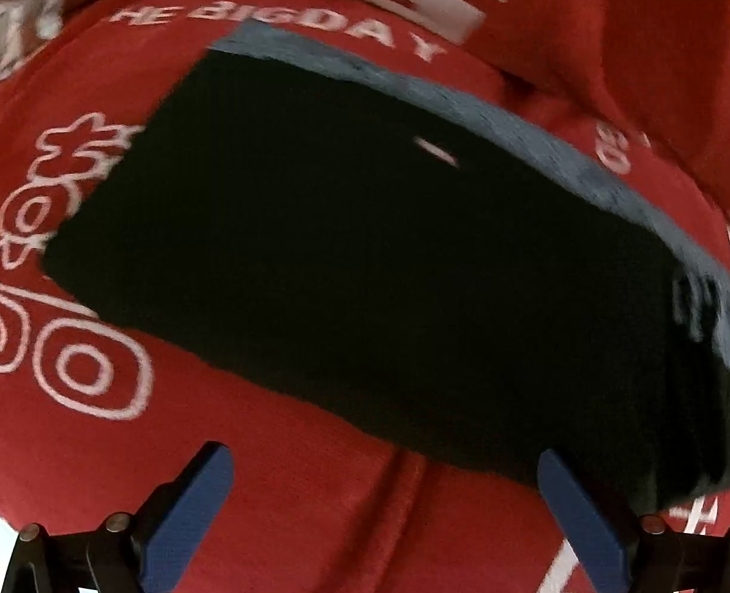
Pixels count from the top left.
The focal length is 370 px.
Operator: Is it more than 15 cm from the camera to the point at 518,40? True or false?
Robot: true
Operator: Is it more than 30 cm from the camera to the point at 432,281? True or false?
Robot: false
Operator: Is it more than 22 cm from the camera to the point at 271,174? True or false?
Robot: false
